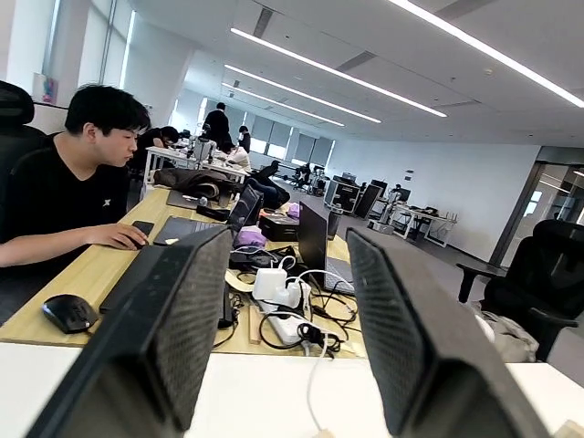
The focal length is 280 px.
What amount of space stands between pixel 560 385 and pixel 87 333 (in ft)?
3.85

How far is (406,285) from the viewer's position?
62 millimetres

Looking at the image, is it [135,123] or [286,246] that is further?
[286,246]

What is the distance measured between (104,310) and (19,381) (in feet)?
0.60

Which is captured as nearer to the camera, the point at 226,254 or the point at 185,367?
the point at 185,367

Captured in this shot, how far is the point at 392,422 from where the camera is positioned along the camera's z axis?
0.06m

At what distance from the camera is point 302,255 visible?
118.4 cm

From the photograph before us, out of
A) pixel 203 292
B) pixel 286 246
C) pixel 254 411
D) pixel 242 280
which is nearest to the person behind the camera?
pixel 203 292

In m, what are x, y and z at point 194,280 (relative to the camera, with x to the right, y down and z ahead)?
(-0.025, 0.014, 0.071)

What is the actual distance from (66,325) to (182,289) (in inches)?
22.93

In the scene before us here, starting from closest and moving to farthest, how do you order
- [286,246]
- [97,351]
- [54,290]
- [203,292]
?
[97,351] → [203,292] → [54,290] → [286,246]

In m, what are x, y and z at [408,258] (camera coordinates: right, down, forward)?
(0.030, 0.008, 0.069)

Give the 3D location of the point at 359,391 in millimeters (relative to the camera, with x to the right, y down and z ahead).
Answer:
(135, 322, 541)

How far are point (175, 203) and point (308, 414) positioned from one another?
1.34 meters

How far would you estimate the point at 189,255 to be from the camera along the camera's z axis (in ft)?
0.24

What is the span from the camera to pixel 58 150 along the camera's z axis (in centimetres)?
88.3

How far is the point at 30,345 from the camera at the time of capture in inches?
17.14

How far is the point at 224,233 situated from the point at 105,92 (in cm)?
106.5

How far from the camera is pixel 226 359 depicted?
523 mm

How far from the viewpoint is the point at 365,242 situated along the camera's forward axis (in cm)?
8.1

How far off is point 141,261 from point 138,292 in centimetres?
80.4

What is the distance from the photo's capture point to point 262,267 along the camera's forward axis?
0.95 m

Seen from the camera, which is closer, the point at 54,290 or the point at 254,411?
the point at 254,411
